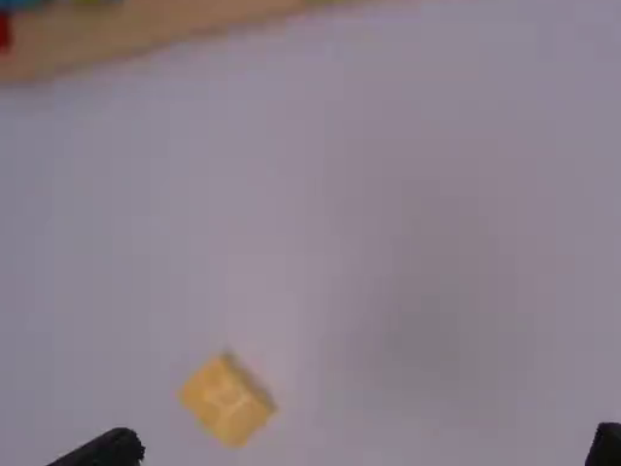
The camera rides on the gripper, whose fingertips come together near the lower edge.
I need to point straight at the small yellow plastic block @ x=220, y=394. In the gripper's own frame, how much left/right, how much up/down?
8.6 cm left, 10.8 cm down
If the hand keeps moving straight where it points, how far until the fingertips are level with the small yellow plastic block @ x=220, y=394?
14.9 cm
